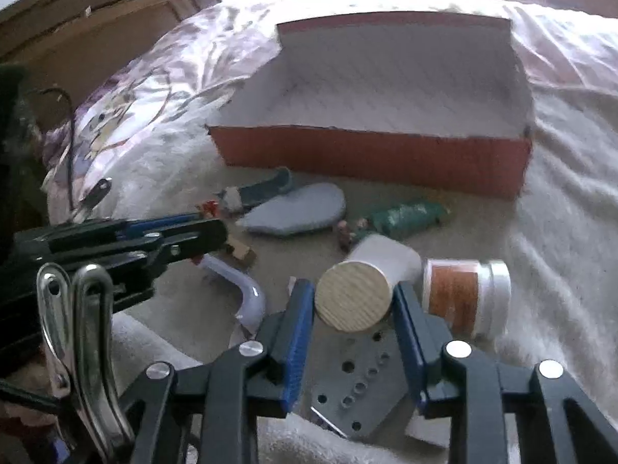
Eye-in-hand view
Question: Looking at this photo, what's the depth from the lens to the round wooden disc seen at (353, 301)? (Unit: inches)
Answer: 4.6 inches

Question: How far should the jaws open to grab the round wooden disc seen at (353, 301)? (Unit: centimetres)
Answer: 2.9 centimetres

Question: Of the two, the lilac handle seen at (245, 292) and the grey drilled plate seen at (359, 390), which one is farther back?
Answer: the lilac handle

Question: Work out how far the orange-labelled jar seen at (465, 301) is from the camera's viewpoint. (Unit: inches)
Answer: 5.3 inches

